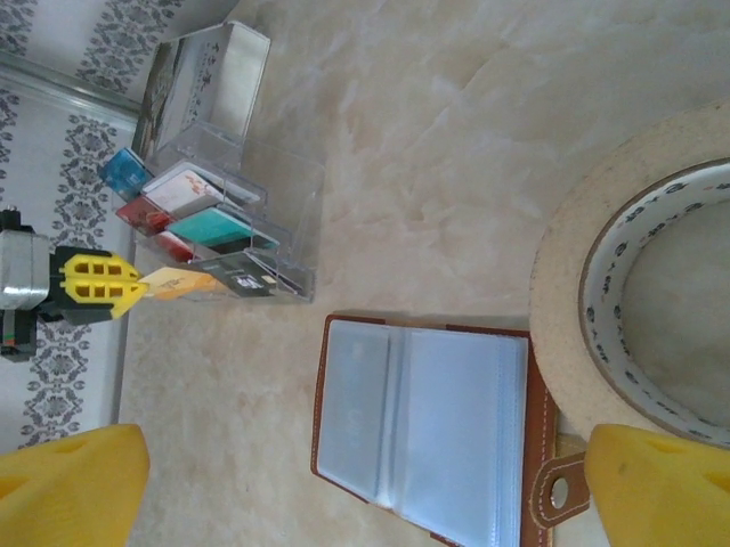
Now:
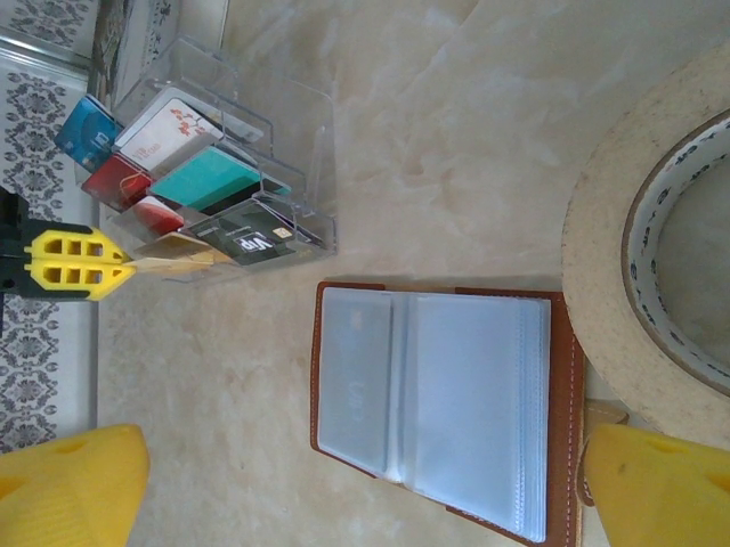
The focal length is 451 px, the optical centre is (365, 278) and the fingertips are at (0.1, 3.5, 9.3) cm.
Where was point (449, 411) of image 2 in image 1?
[436, 440]
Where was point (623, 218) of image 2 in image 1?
[580, 267]
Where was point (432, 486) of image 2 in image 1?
[418, 512]
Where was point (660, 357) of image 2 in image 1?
[609, 391]
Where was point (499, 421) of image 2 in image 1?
[479, 451]
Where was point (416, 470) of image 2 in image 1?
[404, 496]
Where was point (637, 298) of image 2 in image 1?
[591, 338]
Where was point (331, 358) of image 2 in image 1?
[334, 386]
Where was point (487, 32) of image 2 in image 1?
[483, 98]
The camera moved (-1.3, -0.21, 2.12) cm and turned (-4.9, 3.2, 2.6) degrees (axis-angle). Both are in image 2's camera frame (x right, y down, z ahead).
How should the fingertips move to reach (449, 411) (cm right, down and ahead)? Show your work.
Match in image 1: (436, 440)
Lens distortion: small
Corrected for the turn = (436, 440) rotated by (4.9, -3.2, -2.6) degrees = (415, 394)
Parallax in x = 415 − 449 = -34 px
Pixels from centre = 415 − 365 = 50 px
Depth = (focal length × move right − pixels from centre × move ahead) ÷ parallax = (451 × (-1.3) − 50 × 2.12) ÷ (-34) = (-586.3 − 106) ÷ (-34) = -692.3 ÷ (-34) = 20.4 cm
Right of the camera = (x − centre x) × depth ÷ focal length = (449 − 365) × 20.4 ÷ 451 = 3.8 cm
Down from the camera = (y − centre y) × depth ÷ focal length = (411 − 278) × 20.4 ÷ 451 = 6.0 cm
From the fingertips = (right, down, depth) − fingertips = (3.8, 6.0, 20.4) − (0.1, 3.5, 9.3) = (3.7, 2.5, 11.1) cm
Between the fingers? no
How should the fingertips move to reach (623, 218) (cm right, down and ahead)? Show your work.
Match in image 1: (580, 267)
Lens distortion: small
Corrected for the turn = (580, 267) rotated by (4.9, -3.2, -2.6) degrees = (550, 220)
Parallax in x = 550 − 623 = -73 px
Pixels from centre = 550 − 365 = 185 px
Depth = (focal length × move right − pixels from centre × move ahead) ÷ parallax = (451 × (-1.3) − 185 × 2.12) ÷ (-73) = (-586.3 − 392.2) ÷ (-73) = -978.5 ÷ (-73) = 13.4 cm
Right of the camera = (x − centre x) × depth ÷ focal length = (623 − 365) × 13.4 ÷ 451 = 7.7 cm
Down from the camera = (y − centre y) × depth ÷ focal length = (218 − 278) × 13.4 ÷ 451 = -1.8 cm
From the fingertips = (right, down, depth) − fingertips = (7.7, -1.8, 13.4) − (0.1, 3.5, 9.3) = (7.6, -5.3, 4.1) cm
Between the fingers? no
